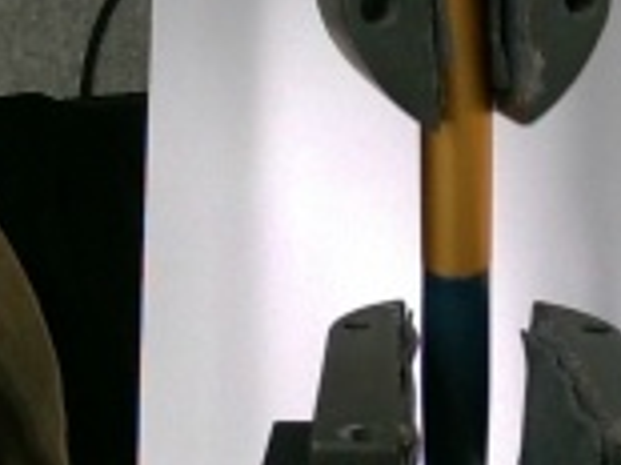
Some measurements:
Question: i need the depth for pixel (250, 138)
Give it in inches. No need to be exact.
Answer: I'd estimate 9 inches.

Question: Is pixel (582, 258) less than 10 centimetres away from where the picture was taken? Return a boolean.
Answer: False

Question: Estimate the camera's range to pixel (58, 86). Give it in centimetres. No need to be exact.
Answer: I'd say 104 centimetres.

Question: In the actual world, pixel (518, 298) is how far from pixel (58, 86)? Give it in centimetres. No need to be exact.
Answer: Best guess: 93 centimetres.

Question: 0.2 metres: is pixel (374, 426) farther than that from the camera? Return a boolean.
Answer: False

